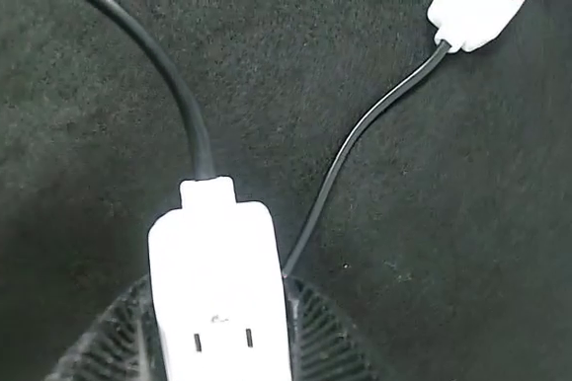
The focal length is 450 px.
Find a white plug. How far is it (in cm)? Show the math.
Pixel: (217, 288)
Opposite edges: (154, 304), (283, 289)
Span in the image = √((283 − 154)² + (304 − 289)²) = 130 px
Real span ≈ 3.1 cm
Distance from the camera = focal length × real span ÷ span in the image = 450 × 3.1 ÷ 130 = 10.7 cm
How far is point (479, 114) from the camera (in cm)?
20.4
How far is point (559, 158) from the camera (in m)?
0.211
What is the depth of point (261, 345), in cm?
10.6
